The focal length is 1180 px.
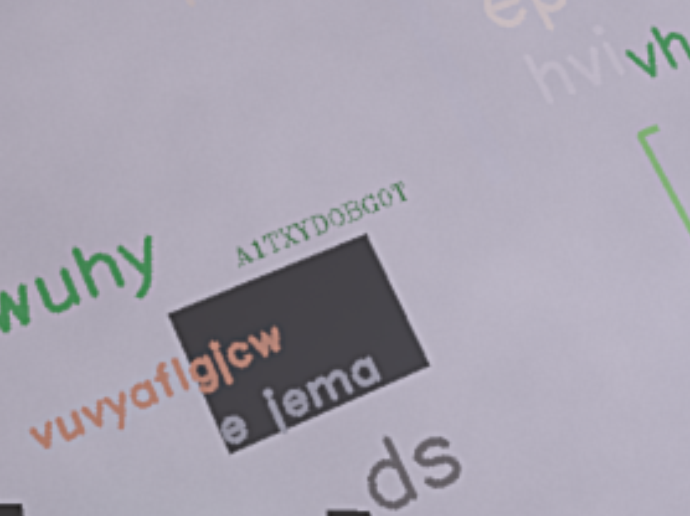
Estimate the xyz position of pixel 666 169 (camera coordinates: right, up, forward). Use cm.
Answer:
(6.5, 1.8, 24.2)

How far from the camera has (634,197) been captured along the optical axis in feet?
0.782

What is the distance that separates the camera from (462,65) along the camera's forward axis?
0.240 meters

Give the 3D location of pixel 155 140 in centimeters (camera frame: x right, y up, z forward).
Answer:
(-3.6, 2.2, 22.4)

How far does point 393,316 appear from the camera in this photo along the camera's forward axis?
8.74 inches

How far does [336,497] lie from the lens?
0.210 metres

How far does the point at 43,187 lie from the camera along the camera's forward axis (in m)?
0.218

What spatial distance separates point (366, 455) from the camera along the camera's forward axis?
213mm

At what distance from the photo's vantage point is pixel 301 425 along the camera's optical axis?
21.3 cm

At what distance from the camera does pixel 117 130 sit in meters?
0.223

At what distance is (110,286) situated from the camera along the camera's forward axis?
0.214 m
